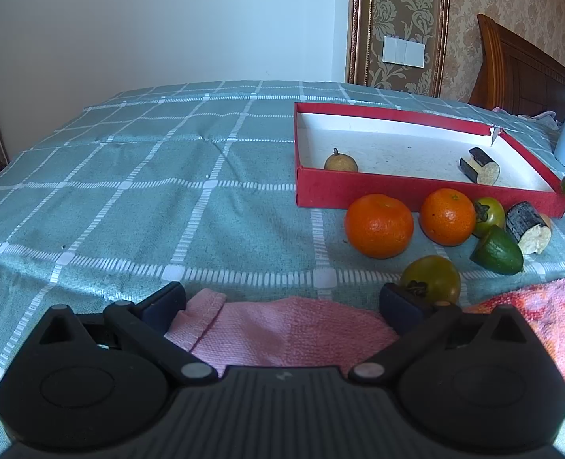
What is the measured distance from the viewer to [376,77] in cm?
82.2

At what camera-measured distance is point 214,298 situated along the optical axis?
0.136 m

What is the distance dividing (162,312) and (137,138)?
31.4 centimetres

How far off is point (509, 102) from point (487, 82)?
157mm

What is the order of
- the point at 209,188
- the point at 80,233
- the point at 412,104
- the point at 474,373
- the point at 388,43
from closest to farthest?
the point at 474,373 < the point at 80,233 < the point at 209,188 < the point at 412,104 < the point at 388,43

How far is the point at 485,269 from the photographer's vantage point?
17.1 centimetres

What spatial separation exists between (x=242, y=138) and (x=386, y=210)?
224 mm

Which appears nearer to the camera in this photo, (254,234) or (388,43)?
(254,234)

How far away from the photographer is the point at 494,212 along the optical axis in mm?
181

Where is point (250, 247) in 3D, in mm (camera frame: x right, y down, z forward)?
(-21, 12, 190)

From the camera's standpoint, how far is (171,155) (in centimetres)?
30.0

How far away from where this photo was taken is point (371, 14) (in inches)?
27.03

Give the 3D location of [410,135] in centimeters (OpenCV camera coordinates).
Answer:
(17.4, -12.5, 35.7)

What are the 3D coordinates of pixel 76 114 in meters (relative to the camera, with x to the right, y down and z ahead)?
(-0.680, -0.368, 0.741)

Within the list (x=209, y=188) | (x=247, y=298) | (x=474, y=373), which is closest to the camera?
(x=474, y=373)

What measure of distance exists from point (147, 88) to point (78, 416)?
74.9 cm

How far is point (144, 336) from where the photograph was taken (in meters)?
0.074

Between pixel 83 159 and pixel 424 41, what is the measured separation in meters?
1.037

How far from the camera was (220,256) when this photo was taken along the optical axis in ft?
0.600

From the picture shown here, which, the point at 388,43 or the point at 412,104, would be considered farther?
the point at 388,43

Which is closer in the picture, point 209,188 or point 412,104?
point 209,188

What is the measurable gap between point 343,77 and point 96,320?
918 mm

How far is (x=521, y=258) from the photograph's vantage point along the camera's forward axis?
15.4 cm
